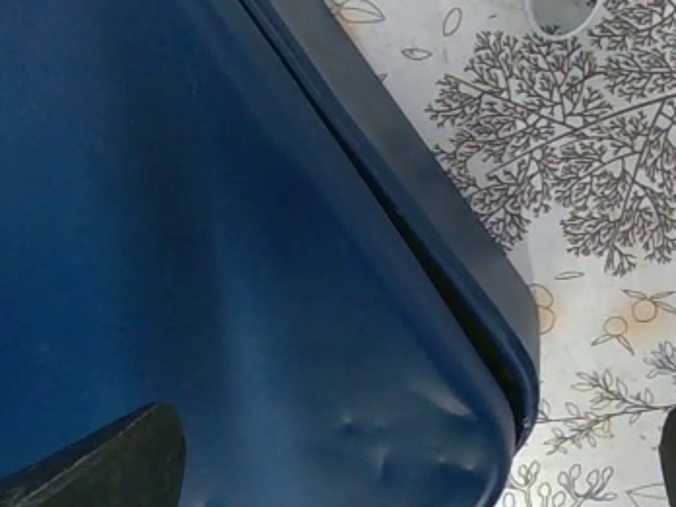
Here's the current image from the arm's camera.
Query: Would you say the spot at (x=158, y=445) sits under 9 cm away from the camera?
[A] Yes [B] No
Result: B
Query: Check: the spot at (x=383, y=267) nearer than 7 cm to camera?
[A] Yes [B] No
Result: B
Query: The spot at (x=98, y=438) — depth?
[A] 17.6 cm [B] 12.5 cm
Result: B
Query: What is the distance between the camera and the spot at (x=39, y=331)?
[A] 19.2 cm [B] 11.6 cm
Result: A
Query: How far from the camera would you say the spot at (x=574, y=323) is?
[A] 11.1 cm [B] 23.2 cm [C] 2.5 cm [D] 5.3 cm
Result: B
